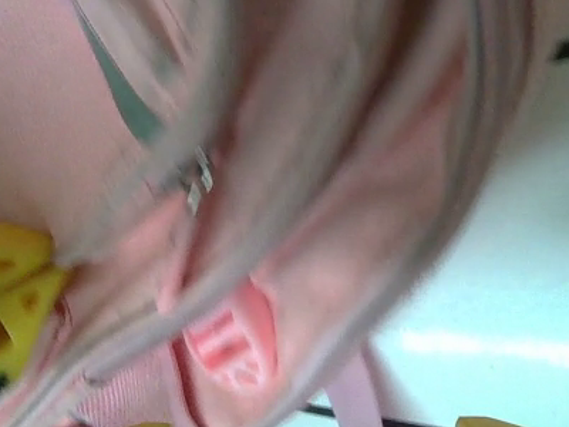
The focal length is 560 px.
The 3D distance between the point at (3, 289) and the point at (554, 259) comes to 5.8in.
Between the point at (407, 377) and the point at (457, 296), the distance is 1.3in.
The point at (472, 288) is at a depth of 5.8in.
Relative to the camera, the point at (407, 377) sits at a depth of 6.6in.
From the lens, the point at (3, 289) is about 6.3in away.
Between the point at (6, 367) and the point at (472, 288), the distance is 5.3in.
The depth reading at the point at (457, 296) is 5.9in.
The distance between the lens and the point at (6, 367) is 6.4in.
